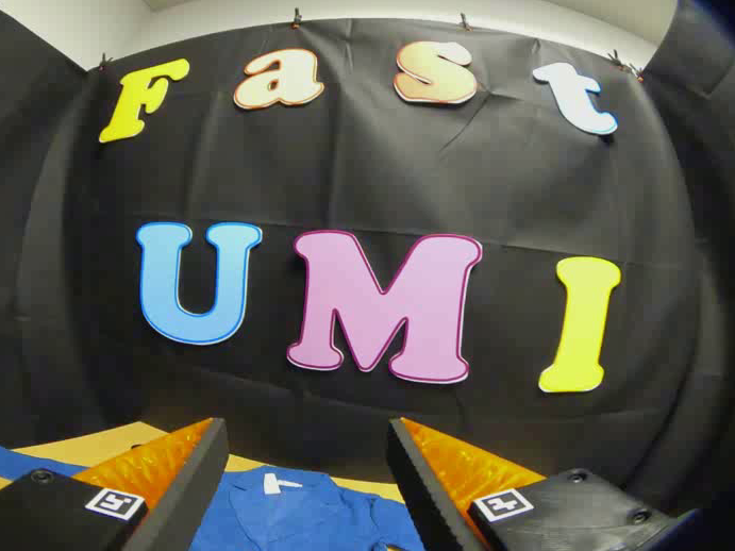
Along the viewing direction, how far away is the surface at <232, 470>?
From the lens, the surface at <232, 470> is about 0.626 m away.
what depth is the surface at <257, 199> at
The distance from the camera to the surface at <257, 199> is 0.688 m.
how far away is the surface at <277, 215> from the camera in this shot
In this image, the depth of the surface at <277, 215> is roughly 0.683 m.
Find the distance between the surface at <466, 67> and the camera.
The camera sees the surface at <466, 67> at a depth of 0.662 m.
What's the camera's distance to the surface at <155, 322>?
The camera is separated from the surface at <155, 322> by 0.692 m.
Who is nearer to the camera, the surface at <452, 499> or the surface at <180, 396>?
Between the surface at <452, 499> and the surface at <180, 396>, the one that comes first in depth is the surface at <452, 499>.
